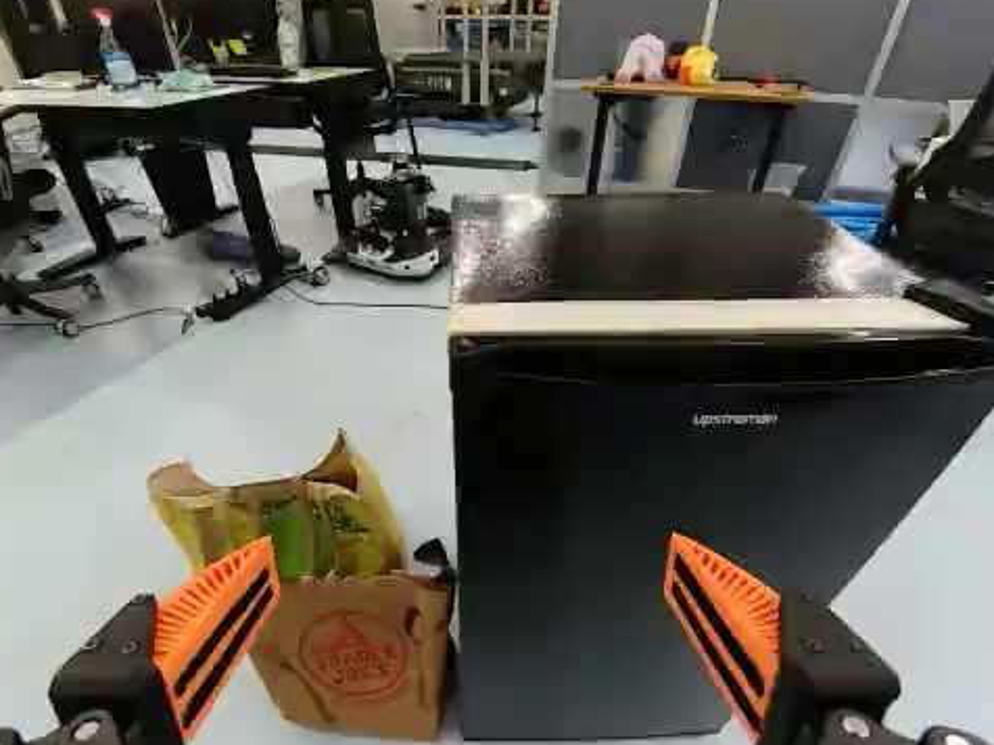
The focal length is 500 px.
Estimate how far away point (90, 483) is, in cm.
135.8
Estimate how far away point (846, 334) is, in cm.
37.8
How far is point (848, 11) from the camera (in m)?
2.173
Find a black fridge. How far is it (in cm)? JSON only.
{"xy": [704, 366], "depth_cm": 37.7}
